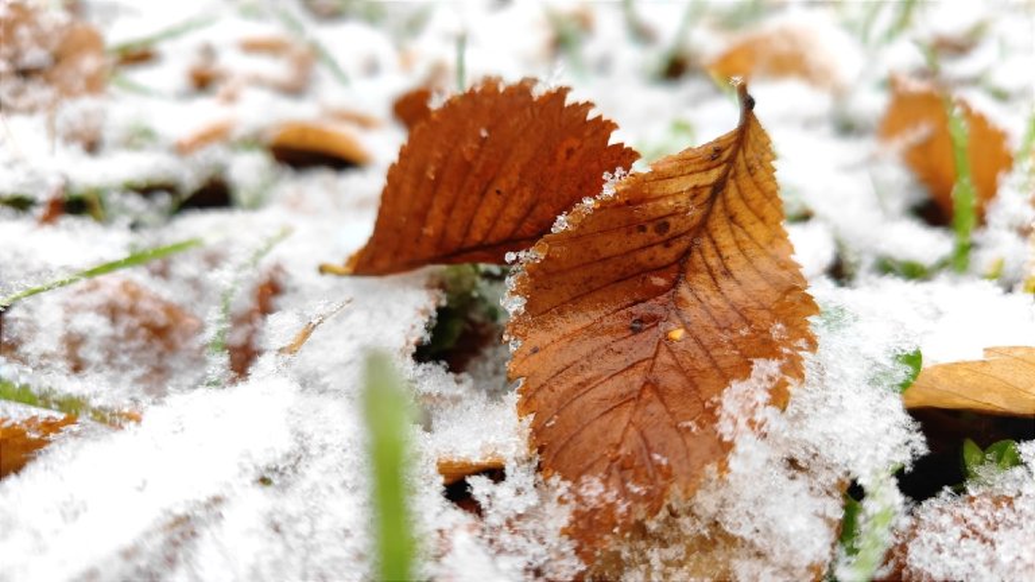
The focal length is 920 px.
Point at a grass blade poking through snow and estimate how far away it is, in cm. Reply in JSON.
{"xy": [961, 189], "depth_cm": 16.1}
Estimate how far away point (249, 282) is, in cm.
15.1
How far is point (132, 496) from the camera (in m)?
0.11
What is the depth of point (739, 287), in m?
0.12
